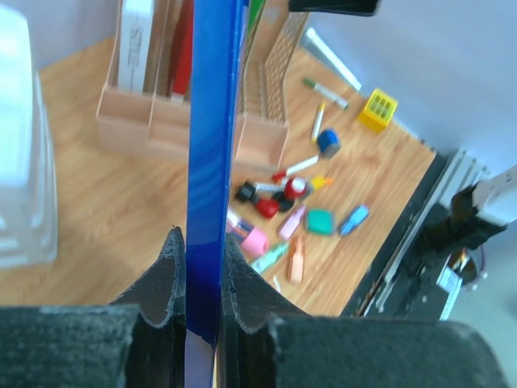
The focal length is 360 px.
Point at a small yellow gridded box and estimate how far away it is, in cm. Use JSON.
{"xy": [378, 110], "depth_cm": 82.0}
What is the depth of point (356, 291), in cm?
62.5
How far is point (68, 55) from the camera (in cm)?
71.0
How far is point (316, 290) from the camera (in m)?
0.605
